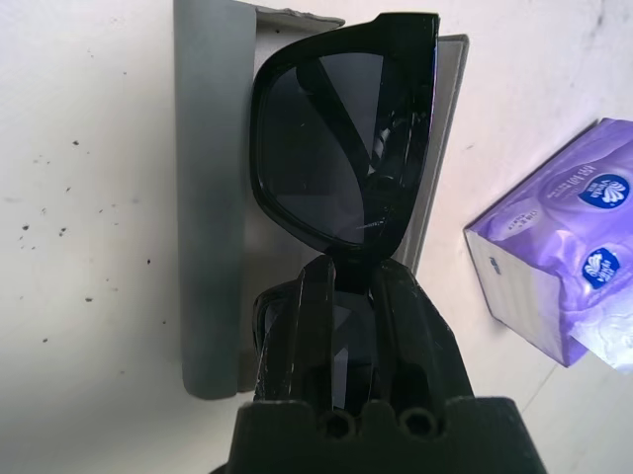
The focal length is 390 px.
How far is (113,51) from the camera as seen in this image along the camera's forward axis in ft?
0.405

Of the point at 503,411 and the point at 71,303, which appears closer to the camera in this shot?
the point at 503,411

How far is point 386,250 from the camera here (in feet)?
0.379

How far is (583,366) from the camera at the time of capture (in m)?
0.400

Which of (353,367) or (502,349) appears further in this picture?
(502,349)

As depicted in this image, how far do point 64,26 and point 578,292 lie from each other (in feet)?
0.783

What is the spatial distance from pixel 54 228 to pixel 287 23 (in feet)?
0.359

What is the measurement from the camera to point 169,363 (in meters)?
0.180

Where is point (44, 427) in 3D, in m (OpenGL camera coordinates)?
(-0.116, -0.082, -0.165)

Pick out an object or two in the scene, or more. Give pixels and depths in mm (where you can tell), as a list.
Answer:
- black sunglasses (341, 147): 112 mm
- grey glasses case (208, 197)
- purple tissue box (555, 251): 193 mm

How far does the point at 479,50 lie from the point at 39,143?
0.189 m

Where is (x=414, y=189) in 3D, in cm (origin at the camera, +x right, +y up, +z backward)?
(2.8, 1.3, -10.8)

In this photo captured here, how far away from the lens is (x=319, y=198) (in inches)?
4.65

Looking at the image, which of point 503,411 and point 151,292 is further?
point 151,292

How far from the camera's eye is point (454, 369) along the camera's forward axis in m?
0.077

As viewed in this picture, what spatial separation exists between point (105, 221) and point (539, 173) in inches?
9.23

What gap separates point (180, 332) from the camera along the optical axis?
6.91 inches

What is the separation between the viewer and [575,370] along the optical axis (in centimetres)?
39.6
